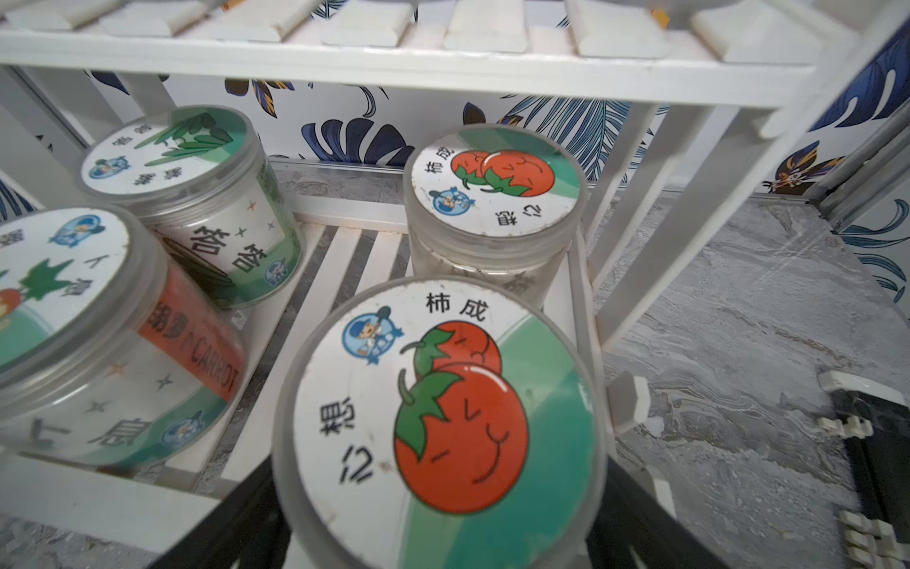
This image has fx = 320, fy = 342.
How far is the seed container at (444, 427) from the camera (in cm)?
6.7
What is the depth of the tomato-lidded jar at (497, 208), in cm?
13.8
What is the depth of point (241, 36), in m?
0.082
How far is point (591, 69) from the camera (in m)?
0.073
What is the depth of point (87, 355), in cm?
10.8
